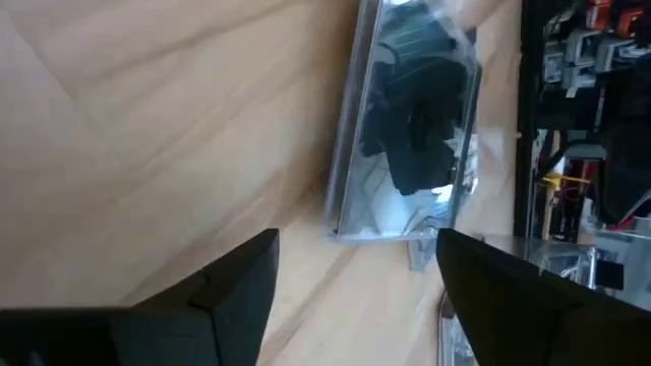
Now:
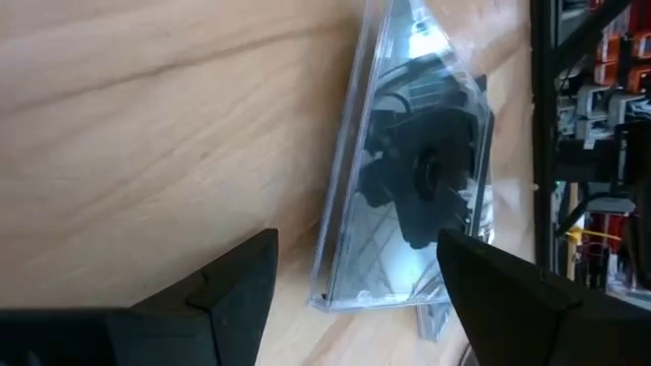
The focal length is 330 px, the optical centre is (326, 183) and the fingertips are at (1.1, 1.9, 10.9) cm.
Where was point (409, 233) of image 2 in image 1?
[399, 180]
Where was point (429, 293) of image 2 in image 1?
[419, 232]
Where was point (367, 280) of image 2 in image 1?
[364, 221]
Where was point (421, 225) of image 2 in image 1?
[411, 173]
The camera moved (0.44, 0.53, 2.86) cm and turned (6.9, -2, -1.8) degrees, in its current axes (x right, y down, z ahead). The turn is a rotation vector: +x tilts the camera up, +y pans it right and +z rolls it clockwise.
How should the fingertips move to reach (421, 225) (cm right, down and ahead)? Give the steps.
Match in image 1: (411, 173)
Lens distortion: small
With the camera's turn undone = (411, 173) rotated by (-6.9, 2, 1.8) degrees = (423, 216)
Shift in y = 216 - 225 = -9 px, too small to triangulate
Depth by eye ≈ 16.1 cm
Right of the camera = (x - centre x) * depth / focal length = (421 - 326) * 16.1 / 330 = 4.6 cm
Down from the camera = (y - centre y) * depth / focal length = (225 - 183) * 16.1 / 330 = 2.0 cm
From the fingertips = (right, down, depth) - fingertips = (4.6, 2.0, 16.1) - (1.1, 1.9, 10.9) = (3.5, 0.1, 5.2) cm
Would the fingertips close on that exact spot? no
